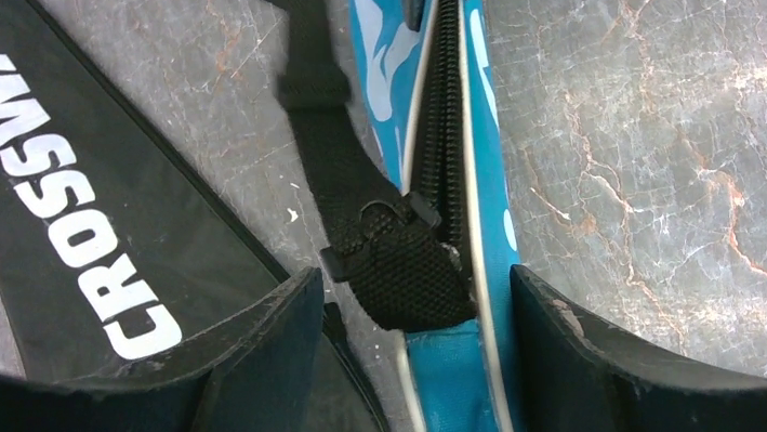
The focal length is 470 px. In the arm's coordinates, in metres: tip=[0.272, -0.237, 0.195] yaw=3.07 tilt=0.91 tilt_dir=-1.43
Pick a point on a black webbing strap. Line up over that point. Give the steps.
Black webbing strap: at (385, 256)
Spot straight below the gripper: (414, 277)
Offset right in the image ≈ 0.004 m
Offset up in the image ≈ 0.010 m
Image right, in the arm's axes = (cos(yaw), sin(yaw)) = (cos(3.07), sin(3.07)) = (-0.997, 0.072)
Image up, in the arm's axes = (-sin(yaw), cos(yaw)) = (-0.072, -0.997)
Move = offset right * image right + offset up * image up = 0.004 * (-0.997, 0.072) + 0.010 * (-0.072, -0.997) = (-0.005, -0.010) m
Goal = tip + move = (0.272, -0.237) + (-0.005, -0.010) = (0.267, -0.247) m
Length of the move = sqrt((-0.005)^2 + (-0.010)^2) = 0.011 m
Already lined up (within 0.02 m)? 0.011 < 0.02, so yes
